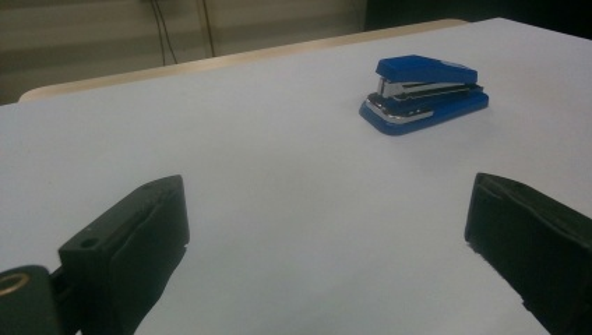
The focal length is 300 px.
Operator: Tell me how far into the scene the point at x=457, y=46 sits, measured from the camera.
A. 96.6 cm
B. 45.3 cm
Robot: B.
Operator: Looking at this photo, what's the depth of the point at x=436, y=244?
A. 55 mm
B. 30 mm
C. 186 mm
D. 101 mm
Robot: C.
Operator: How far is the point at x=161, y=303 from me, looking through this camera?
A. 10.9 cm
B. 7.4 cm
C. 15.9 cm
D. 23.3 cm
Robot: C.
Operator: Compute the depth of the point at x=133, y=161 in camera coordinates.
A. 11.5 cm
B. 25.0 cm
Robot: B.
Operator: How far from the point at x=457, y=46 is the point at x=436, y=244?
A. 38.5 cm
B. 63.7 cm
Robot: A.
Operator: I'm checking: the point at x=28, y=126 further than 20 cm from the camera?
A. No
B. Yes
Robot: B.
